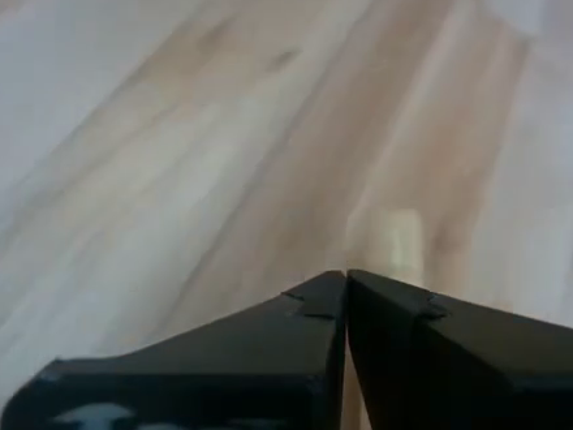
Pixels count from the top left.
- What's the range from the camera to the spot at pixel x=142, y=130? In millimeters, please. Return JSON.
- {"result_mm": 136}
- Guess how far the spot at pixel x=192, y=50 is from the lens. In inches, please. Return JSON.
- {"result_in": 6.1}
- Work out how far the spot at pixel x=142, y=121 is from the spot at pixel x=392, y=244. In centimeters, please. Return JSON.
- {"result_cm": 9.2}
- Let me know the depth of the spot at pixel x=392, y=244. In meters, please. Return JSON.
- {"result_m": 0.143}
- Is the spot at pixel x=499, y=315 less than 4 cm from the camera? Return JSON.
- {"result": false}
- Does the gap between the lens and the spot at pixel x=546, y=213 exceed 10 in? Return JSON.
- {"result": false}
